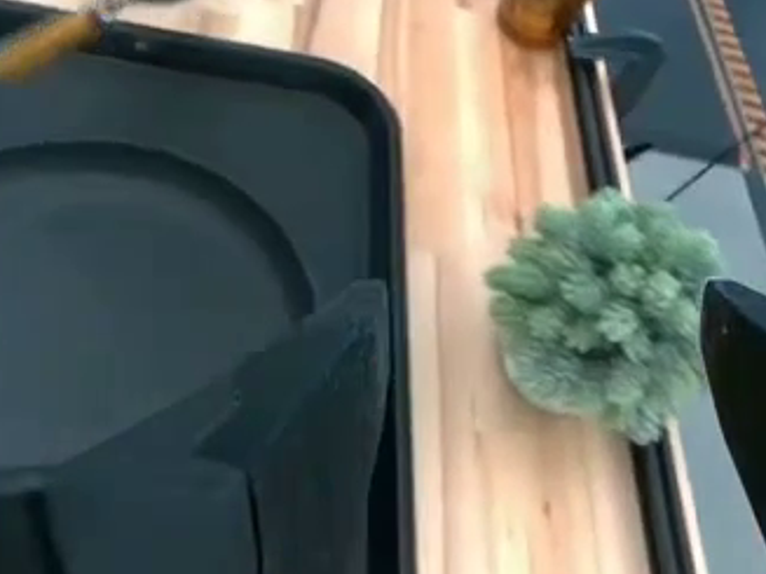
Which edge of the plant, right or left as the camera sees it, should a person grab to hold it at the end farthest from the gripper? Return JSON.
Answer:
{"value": "right"}
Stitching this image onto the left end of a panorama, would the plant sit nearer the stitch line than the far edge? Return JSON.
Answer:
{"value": "yes"}
